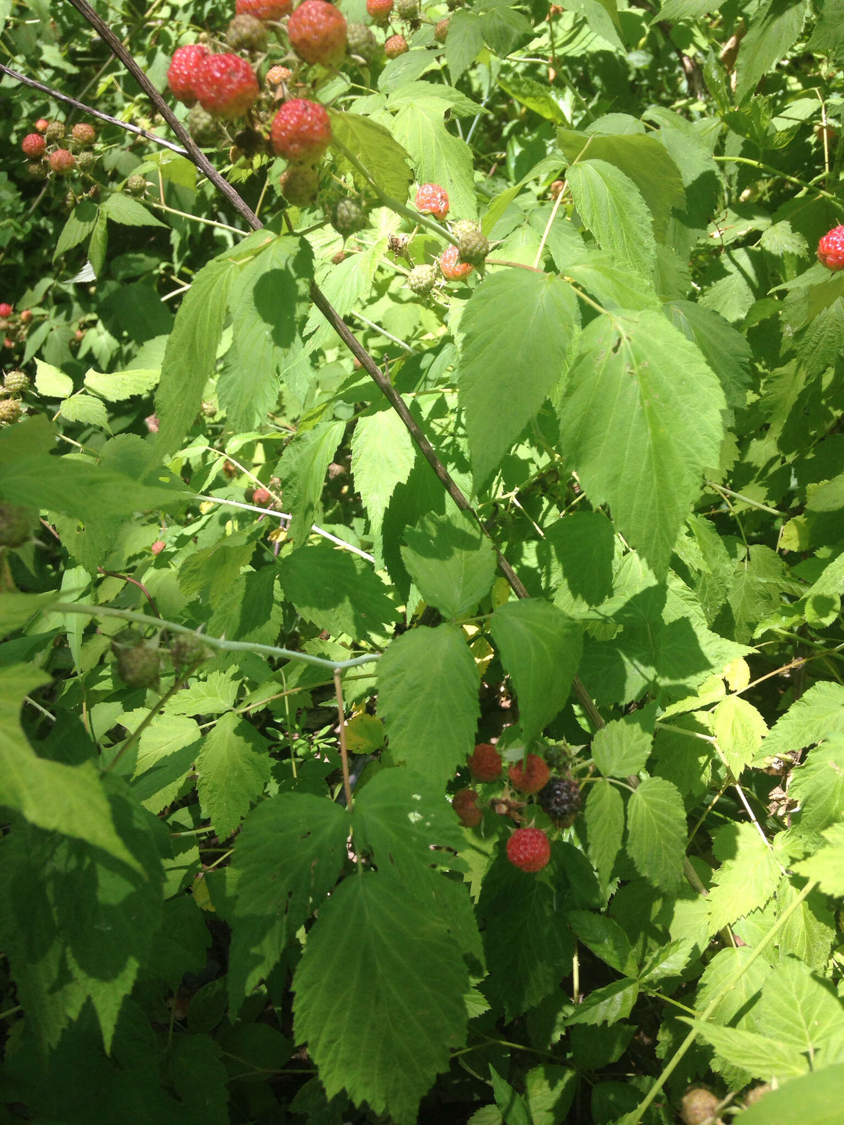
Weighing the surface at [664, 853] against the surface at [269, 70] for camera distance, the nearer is the surface at [269, 70].
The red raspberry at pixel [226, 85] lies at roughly 19.8 centimetres from the camera.
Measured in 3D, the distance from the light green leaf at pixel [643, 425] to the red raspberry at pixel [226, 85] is 12.2 centimetres.
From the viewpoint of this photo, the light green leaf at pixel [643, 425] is 21.9 centimetres away.
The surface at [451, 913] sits 21.7 centimetres from the camera.
